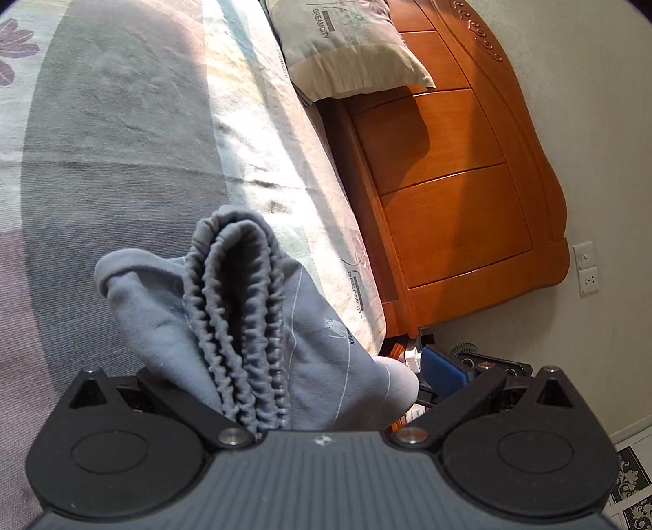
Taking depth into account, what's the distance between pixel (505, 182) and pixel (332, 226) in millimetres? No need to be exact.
533 mm.

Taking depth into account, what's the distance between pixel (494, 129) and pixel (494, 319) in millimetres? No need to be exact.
590 mm.

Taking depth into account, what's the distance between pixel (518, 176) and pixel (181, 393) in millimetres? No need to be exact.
931 mm.

